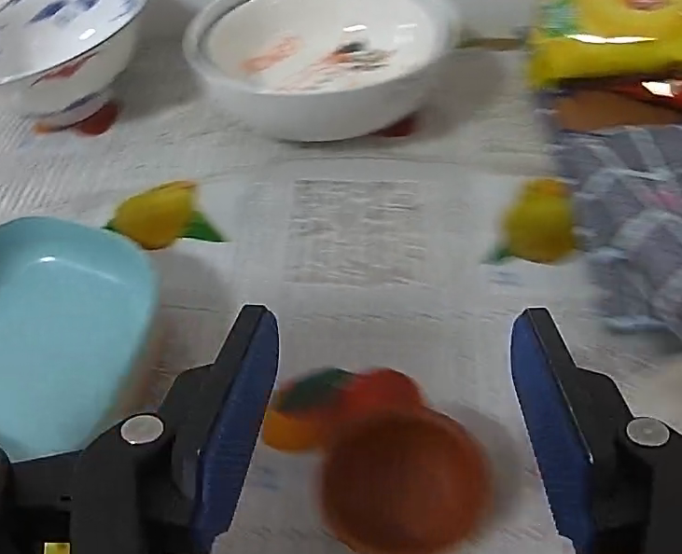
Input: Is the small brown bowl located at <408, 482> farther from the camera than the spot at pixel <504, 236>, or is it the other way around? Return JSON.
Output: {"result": "spot at pixel <504, 236>"}
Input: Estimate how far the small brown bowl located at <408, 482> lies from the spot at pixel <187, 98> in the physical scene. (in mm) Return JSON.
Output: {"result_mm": 343}
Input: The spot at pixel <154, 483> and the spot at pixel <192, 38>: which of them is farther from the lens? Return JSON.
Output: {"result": "spot at pixel <192, 38>"}
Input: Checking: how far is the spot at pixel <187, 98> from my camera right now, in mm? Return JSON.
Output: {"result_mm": 441}
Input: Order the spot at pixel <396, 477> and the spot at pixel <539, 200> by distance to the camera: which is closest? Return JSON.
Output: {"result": "spot at pixel <396, 477>"}
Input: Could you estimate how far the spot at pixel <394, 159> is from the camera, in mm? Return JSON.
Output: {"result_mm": 377}
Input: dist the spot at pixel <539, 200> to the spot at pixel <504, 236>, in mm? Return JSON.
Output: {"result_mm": 36}
